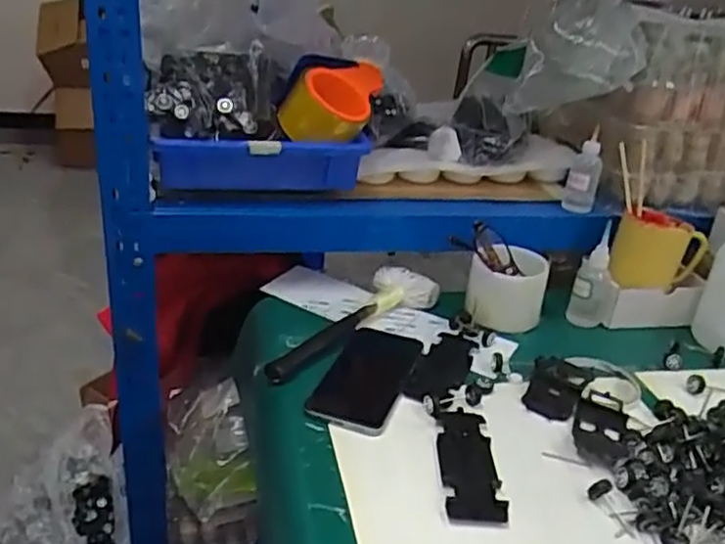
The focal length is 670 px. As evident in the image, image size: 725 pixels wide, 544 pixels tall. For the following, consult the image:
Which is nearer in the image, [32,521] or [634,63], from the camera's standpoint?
[634,63]

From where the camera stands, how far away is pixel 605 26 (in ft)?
2.872

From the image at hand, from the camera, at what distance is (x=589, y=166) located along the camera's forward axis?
0.848 meters

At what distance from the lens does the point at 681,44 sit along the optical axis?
81.5cm

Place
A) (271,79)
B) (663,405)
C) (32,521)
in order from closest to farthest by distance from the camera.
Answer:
(663,405)
(271,79)
(32,521)

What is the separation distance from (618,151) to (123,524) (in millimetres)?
951

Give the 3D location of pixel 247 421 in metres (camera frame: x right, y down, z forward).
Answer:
(-0.150, 0.194, 0.874)

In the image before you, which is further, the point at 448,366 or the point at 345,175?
the point at 345,175

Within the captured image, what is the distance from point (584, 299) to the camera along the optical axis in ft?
2.630

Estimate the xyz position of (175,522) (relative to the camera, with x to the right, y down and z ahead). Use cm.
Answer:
(-26.3, 35.4, 94.5)

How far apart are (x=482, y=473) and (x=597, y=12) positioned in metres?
0.653

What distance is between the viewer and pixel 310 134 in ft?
2.533

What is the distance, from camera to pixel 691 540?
1.683ft

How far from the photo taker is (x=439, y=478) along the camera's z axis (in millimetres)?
543

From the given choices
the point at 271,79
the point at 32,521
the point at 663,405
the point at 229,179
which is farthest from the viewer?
the point at 32,521

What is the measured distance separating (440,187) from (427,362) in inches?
11.14

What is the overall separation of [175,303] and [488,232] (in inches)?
17.84

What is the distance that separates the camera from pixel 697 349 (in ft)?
2.537

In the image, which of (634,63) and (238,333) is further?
(238,333)

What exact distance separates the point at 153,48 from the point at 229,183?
228mm

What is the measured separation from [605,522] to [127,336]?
54.2 centimetres

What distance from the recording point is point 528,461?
57.1cm

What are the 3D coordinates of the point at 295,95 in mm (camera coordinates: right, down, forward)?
(-72, -190, 722)
